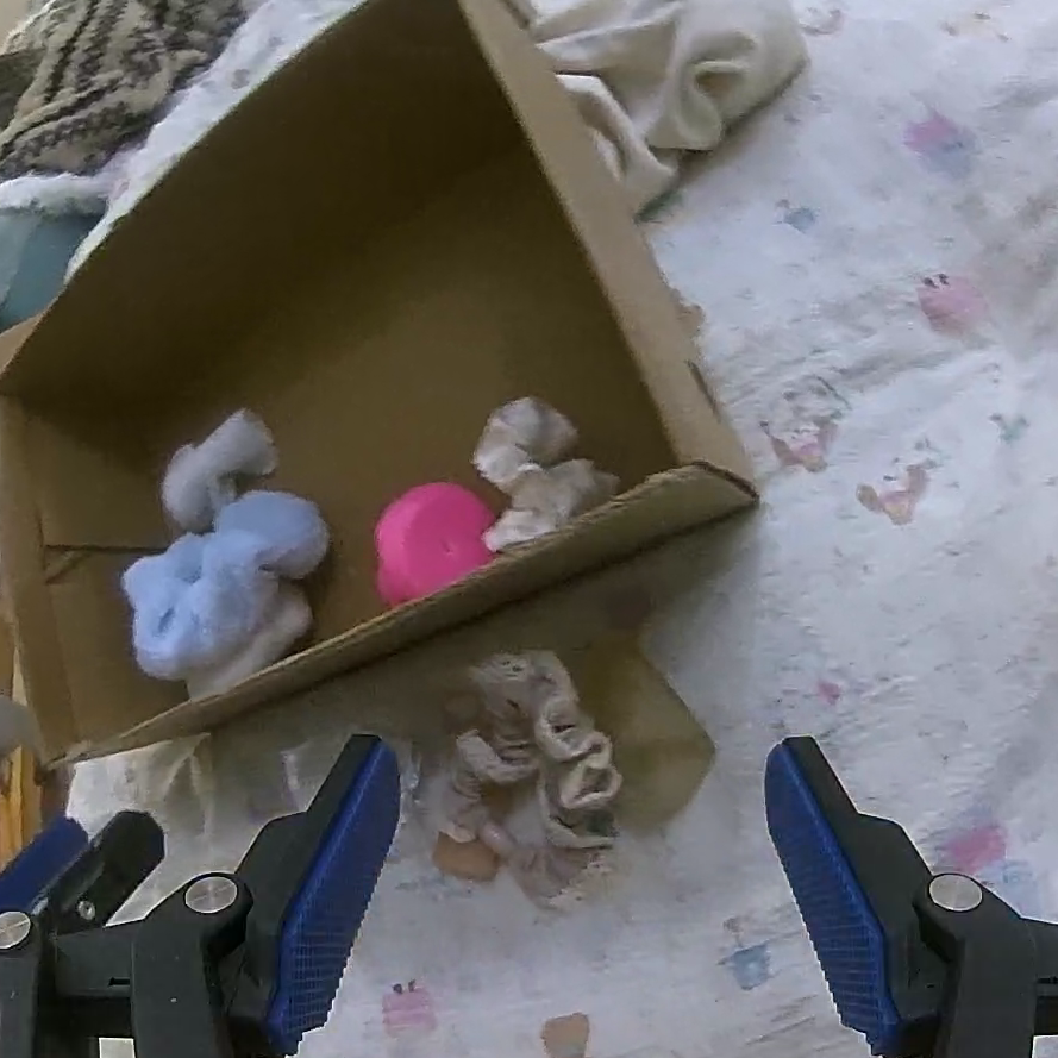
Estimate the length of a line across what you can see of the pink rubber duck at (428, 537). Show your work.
Real size ≈ 4.4 cm
Endpoints: (378, 559), (493, 511)
Size in pixels = √((493 - 378)² + (559 - 511)²) = 125 px
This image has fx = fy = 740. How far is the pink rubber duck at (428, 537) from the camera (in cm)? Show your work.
Depth = focal length · real size / size in pixels = 740 · 4.4 / 125 = 26.0 cm
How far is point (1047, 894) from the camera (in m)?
0.137
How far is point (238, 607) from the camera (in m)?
0.258
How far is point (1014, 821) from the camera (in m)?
0.145
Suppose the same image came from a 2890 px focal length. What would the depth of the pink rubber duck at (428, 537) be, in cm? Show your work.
Depth = focal length · real size / size in pixels = 2890 · 4.4 / 125 = 101.7 cm
